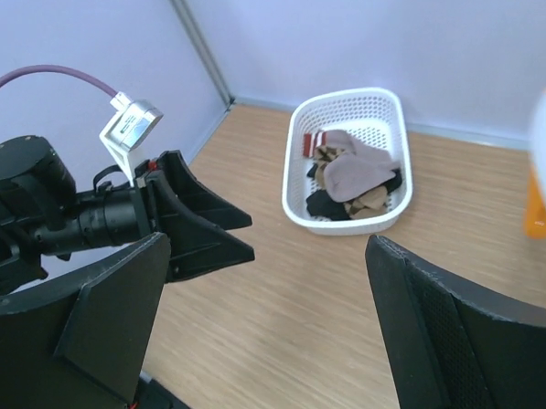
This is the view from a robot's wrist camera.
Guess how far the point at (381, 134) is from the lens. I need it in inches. ~32.3 in
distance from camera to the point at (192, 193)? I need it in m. ~0.407 m
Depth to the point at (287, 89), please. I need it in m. ~0.960 m
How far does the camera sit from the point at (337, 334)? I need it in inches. ~24.3 in
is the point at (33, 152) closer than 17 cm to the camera No
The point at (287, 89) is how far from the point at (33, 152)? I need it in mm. ~756 mm
